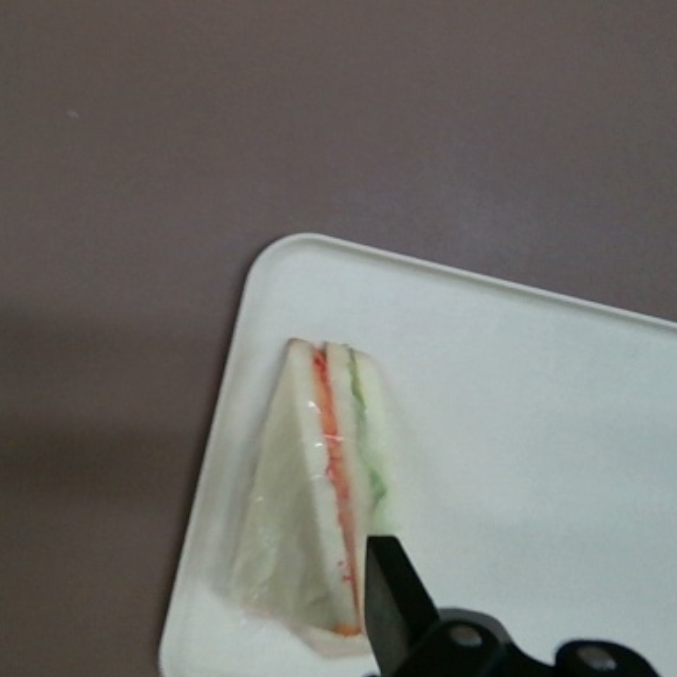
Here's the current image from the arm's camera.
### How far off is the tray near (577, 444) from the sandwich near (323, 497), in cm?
15.2 cm.

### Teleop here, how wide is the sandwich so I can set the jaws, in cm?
7.5 cm.

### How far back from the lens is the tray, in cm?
38.4 cm.

